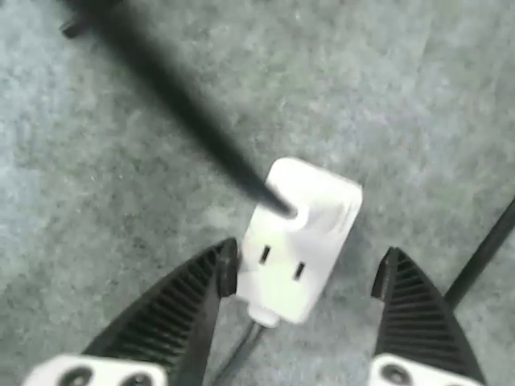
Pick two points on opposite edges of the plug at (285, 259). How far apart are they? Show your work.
Actual size ≈ 5.8 cm
Endpoints: (259, 322), (323, 170)
Size in pixels = √((323 − 259)² + (322 − 170)²) = 165 px
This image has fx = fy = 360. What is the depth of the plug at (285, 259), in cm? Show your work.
Depth = focal length × actual size ÷ size in pixels = 360 × 5.8 ÷ 165 = 12.7 cm
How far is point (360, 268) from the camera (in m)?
0.144
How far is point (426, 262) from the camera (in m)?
0.142
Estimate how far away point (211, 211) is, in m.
0.143
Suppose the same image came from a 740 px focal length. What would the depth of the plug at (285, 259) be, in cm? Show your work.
Depth = focal length × actual size ÷ size in pixels = 740 × 5.8 ÷ 165 = 26.0 cm
